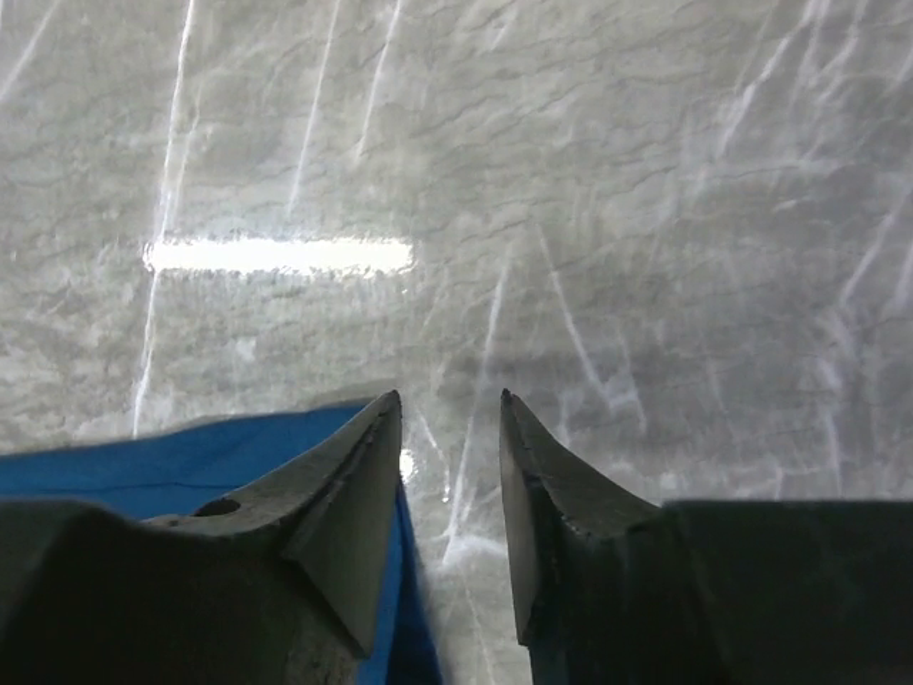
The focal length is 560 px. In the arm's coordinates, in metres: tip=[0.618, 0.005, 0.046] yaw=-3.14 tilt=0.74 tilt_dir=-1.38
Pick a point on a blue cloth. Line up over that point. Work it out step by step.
Blue cloth: pixel (169, 474)
Going straight down, the gripper lands at: (465, 386)
Error right in the picture ≈ -0.107 m
Error up in the picture ≈ -0.037 m
Picture right, in the arm's axes = (cos(yaw), sin(yaw)) = (cos(-3.14), sin(-3.14)) = (-1.000, -0.002)
Picture up, in the arm's axes = (-sin(yaw), cos(yaw)) = (0.002, -1.000)
Move = error right * picture right + error up * picture up = -0.107 * (-1.000, -0.002) + (-0.037) * (0.002, -1.000) = (0.107, 0.037) m
New position = tip + move = (0.618, 0.005) + (0.107, 0.037) = (0.725, 0.042) m
Distance to move = sqrt(0.107^2 + 0.037^2) = 0.113 m
Lined up before the move (within 0.02 m)? 0.113 >= 0.02, so no
